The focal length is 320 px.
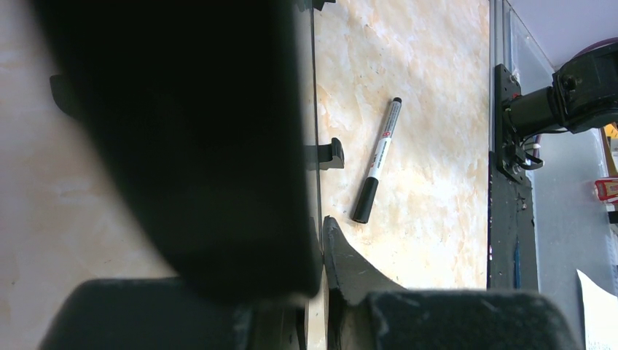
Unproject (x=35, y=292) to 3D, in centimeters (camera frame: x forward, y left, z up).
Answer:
(13.5, 12.1, -5.1)

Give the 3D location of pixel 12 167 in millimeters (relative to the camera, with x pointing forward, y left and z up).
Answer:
(139, 135, 3)

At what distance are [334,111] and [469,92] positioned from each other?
0.863ft

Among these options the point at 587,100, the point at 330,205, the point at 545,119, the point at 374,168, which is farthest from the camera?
the point at 545,119

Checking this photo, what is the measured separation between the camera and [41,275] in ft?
0.451

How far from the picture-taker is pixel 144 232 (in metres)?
0.165

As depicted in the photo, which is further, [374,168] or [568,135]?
[568,135]

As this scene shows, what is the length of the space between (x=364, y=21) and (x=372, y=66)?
0.051 meters

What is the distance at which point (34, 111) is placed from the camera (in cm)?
14.8

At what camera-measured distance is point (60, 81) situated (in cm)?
15.3

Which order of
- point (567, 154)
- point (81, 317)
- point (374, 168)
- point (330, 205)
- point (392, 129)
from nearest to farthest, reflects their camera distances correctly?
1. point (81, 317)
2. point (330, 205)
3. point (374, 168)
4. point (392, 129)
5. point (567, 154)

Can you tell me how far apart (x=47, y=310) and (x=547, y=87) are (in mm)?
558

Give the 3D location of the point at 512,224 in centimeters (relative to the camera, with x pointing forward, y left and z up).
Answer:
(41.7, -26.5, -6.6)

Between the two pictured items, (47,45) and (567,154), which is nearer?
(47,45)

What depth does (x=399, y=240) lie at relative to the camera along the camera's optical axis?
281 mm

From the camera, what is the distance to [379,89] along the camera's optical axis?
312mm

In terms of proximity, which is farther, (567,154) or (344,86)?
(567,154)

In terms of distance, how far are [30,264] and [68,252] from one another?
13mm

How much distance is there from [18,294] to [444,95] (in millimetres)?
413

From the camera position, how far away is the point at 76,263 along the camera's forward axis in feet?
0.477

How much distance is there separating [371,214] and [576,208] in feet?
1.789

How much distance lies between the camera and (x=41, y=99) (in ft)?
0.493

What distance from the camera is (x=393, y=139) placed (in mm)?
308
